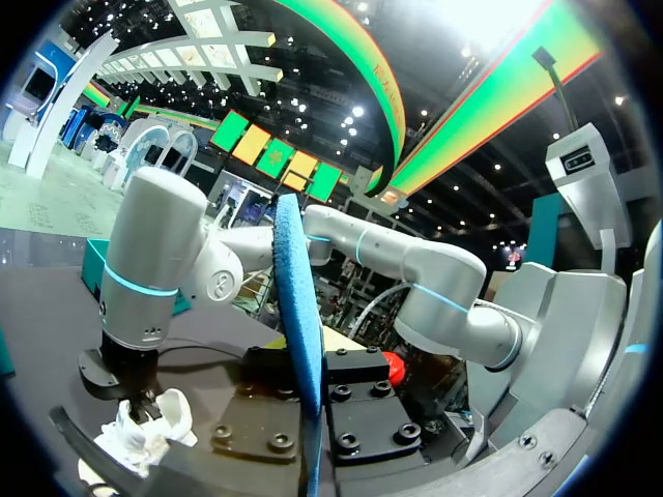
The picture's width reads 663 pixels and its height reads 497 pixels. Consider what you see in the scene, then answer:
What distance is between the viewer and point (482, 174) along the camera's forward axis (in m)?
4.574

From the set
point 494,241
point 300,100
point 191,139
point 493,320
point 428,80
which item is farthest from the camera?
point 494,241

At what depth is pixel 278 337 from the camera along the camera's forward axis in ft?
3.078

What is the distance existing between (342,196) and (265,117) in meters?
4.034

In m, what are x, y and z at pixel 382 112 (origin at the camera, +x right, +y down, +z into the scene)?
(1.252, -2.905, 3.940)

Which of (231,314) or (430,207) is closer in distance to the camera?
(231,314)

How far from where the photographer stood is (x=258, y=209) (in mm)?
6776

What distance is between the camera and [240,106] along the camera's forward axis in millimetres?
6320

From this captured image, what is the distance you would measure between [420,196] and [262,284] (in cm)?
613.4

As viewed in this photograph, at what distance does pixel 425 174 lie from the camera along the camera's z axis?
5202 mm

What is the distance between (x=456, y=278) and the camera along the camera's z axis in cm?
30.3

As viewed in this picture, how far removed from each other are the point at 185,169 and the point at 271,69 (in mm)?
3663

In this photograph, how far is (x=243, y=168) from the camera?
677.8 cm

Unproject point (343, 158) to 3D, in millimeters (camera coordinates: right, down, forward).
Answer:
(673, -3142, 7301)

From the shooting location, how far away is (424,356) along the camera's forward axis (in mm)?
2503

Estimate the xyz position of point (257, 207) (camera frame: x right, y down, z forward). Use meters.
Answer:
(-2.155, -1.297, 6.772)

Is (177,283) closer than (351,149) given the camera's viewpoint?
Yes

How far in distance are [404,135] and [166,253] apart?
226.88 inches

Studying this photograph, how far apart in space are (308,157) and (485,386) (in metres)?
7.672

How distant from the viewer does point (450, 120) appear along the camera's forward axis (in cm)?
318.3

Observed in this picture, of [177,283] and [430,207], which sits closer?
[177,283]

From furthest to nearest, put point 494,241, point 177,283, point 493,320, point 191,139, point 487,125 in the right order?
point 494,241 > point 191,139 > point 487,125 > point 493,320 > point 177,283

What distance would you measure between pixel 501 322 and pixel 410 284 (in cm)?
21.7
